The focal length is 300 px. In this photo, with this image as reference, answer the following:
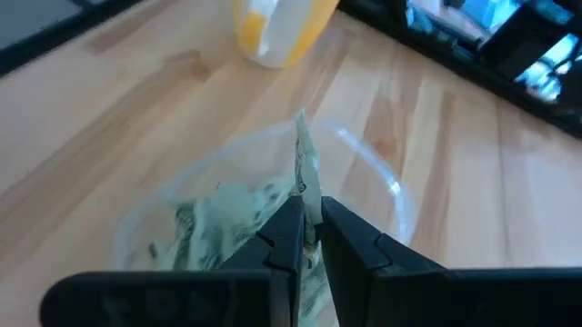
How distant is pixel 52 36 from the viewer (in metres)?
0.22

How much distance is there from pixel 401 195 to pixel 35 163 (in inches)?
9.53

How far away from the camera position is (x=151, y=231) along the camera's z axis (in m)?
0.17

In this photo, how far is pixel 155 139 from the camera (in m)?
0.20

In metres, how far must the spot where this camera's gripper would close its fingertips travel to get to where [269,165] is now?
0.10

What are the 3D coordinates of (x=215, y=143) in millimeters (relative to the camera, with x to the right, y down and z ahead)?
(-51, -14, 208)

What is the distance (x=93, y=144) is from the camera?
18.2 cm

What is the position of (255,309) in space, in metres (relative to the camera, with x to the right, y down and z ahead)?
(-0.004, 0.018, 0.036)

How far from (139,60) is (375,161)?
0.20 meters

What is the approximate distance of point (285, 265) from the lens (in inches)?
2.40

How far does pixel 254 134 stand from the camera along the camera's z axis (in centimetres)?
22.2

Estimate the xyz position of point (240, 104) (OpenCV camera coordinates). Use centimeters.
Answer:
(-3.8, -4.5, 23.4)

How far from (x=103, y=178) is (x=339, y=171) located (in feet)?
0.52

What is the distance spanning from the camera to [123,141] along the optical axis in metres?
0.19

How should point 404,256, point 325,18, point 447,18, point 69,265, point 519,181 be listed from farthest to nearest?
1. point 447,18
2. point 519,181
3. point 325,18
4. point 69,265
5. point 404,256

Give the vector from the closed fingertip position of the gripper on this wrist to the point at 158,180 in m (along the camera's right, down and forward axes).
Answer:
(-0.090, -0.008, 0.072)

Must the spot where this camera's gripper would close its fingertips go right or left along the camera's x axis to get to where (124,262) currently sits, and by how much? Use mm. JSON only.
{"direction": "left", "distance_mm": 95}

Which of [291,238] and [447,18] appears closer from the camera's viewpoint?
[291,238]

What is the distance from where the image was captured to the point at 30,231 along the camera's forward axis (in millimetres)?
148

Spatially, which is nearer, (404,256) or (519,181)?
(404,256)

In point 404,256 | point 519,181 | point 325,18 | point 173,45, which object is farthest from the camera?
point 519,181

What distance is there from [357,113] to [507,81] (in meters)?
0.23

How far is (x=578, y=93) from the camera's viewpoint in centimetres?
33.7

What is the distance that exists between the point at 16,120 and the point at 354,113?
24.1 cm

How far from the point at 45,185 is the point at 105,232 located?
0.04 m

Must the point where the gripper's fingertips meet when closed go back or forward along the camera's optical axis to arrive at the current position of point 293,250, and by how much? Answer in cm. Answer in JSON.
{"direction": "back", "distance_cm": 4.1}

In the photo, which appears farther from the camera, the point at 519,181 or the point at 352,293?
the point at 519,181
